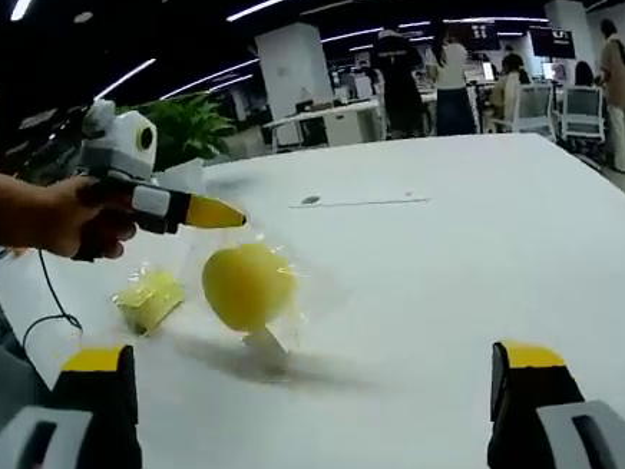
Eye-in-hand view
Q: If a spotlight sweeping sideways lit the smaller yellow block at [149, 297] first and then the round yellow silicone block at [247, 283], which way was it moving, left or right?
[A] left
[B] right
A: B
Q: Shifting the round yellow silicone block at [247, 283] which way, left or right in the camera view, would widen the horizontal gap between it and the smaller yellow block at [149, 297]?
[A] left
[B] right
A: B
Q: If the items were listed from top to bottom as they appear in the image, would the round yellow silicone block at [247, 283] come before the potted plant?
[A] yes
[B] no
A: B
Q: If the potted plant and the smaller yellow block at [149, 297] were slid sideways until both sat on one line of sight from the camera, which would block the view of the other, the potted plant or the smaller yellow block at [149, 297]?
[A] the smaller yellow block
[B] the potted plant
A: A
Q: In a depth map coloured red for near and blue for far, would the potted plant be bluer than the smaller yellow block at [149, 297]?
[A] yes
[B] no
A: A
